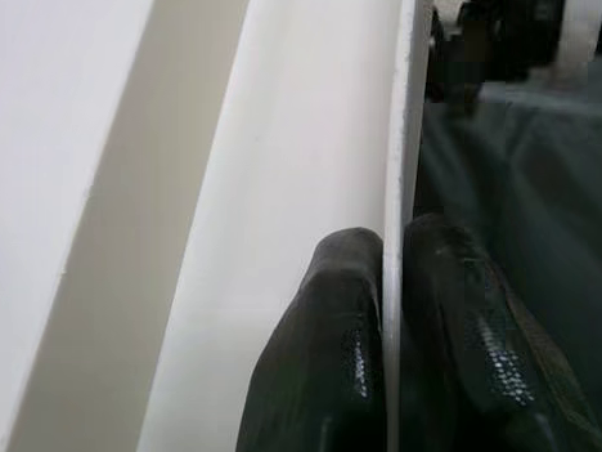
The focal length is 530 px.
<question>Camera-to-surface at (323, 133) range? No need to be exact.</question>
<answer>The camera depth at the surface at (323, 133) is 0.14 m.</answer>
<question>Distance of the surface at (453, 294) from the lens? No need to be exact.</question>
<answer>The camera's distance to the surface at (453, 294) comes out to 0.07 m.</answer>
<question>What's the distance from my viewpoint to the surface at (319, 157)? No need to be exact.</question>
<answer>Seen from the camera, the surface at (319, 157) lies at a depth of 0.14 m.</answer>
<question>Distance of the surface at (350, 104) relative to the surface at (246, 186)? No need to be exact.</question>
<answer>distance from the surface at (246, 186) to the surface at (350, 104) is roughly 0.04 m</answer>
